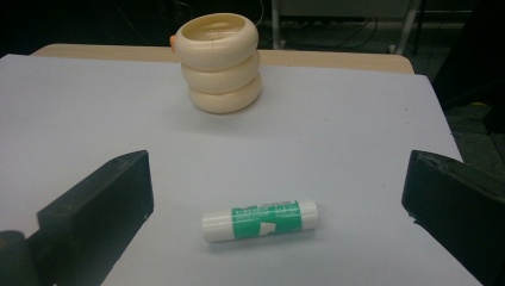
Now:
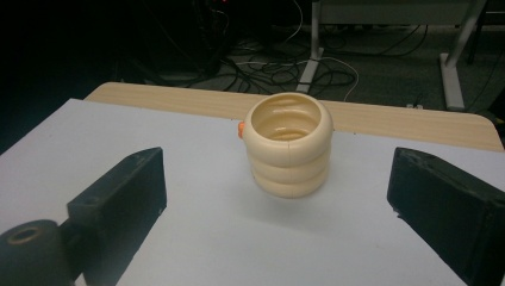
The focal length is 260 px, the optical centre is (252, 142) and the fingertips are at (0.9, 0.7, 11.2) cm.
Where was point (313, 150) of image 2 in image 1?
[238, 50]
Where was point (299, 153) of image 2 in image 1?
[223, 50]
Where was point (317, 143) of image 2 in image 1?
[241, 43]
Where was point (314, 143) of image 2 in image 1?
[238, 43]
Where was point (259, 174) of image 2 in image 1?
[192, 90]
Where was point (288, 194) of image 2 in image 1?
[221, 108]
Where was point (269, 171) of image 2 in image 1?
[199, 79]
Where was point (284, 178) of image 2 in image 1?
[213, 85]
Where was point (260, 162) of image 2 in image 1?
[189, 70]
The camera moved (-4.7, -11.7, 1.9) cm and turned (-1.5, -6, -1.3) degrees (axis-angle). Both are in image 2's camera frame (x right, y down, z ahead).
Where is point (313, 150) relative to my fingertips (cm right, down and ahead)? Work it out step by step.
Match in image 1: (238, 50)
Lens distortion: small
With the camera's turn undone = (238, 50) rotated by (1.5, 6, 1.3) degrees = (267, 42)
Parallax in y = 42 - 150 = -108 px
Pixels from centre = 42 - 142 = -100 px
Depth = (focal length * move down - pixels from centre * move ahead) / parallax = (260 * (-11.7) - (-100) * 1.9) / (-108) = (-3042 - (-190)) / (-108) = -2852 / (-108) = 26.4 cm
Right of the camera = (x - centre x) * depth / focal length = (313 - 252) * 26.4 / 260 = 6.2 cm
Down from the camera = (y - centre y) * depth / focal length = (150 - 142) * 26.4 / 260 = 0.8 cm
Offset = (right, down, depth) - fingertips = (6.2, 0.8, 26.4) - (0.9, 0.7, 11.2) = (5.3, 0.1, 15.2) cm
Between the fingers? no
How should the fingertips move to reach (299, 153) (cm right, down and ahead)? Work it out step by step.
Match in image 1: (223, 50)
Lens distortion: small
With the camera's turn undone = (223, 50) rotated by (1.5, 6, 1.3) degrees = (252, 42)
Parallax in y = 42 - 153 = -111 px
Pixels from centre = 42 - 142 = -100 px
Depth = (focal length * move down - pixels from centre * move ahead) / parallax = (260 * (-11.7) - (-100) * 1.9) / (-111) = (-3042 - (-190)) / (-111) = -2852 / (-111) = 25.7 cm
Right of the camera = (x - centre x) * depth / focal length = (299 - 252) * 25.7 / 260 = 4.6 cm
Down from the camera = (y - centre y) * depth / focal length = (153 - 142) * 25.7 / 260 = 1.1 cm
Offset = (right, down, depth) - fingertips = (4.6, 1.1, 25.7) - (0.9, 0.7, 11.2) = (3.7, 0.4, 14.5) cm
Between the fingers? no
